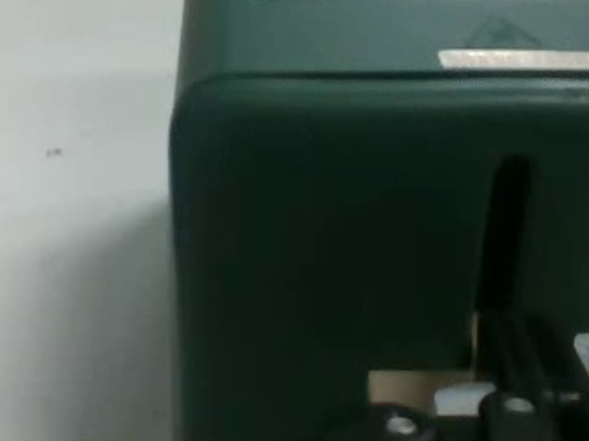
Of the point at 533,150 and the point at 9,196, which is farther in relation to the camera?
the point at 9,196

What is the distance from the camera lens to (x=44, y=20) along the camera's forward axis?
57.5 cm

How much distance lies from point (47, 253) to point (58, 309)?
0.033 m

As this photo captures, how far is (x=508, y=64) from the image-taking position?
195mm

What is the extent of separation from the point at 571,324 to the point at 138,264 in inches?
8.70

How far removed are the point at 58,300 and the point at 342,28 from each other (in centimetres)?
21.7

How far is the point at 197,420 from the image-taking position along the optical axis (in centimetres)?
23.1

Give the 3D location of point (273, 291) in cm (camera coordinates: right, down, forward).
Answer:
(-0.4, 1.4, 21.0)

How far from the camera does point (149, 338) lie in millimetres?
376

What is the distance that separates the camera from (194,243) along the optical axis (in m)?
0.205

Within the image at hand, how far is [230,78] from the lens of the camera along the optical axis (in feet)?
0.628

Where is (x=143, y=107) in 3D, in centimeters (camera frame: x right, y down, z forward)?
(-6.9, -5.2, 50.4)

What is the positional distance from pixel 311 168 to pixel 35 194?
27.4 cm

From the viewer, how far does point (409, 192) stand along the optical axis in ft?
0.651

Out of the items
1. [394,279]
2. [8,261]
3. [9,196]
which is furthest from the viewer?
[9,196]

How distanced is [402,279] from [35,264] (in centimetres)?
22.9

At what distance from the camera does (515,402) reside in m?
0.146

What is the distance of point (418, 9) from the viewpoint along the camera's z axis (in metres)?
0.214

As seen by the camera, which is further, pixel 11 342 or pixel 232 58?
pixel 11 342

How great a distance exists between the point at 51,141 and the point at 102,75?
64mm

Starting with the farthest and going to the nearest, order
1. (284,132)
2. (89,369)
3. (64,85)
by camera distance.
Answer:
(64,85), (89,369), (284,132)

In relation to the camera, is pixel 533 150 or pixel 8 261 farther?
pixel 8 261

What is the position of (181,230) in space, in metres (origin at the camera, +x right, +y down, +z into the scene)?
(-0.021, 0.002, 0.206)
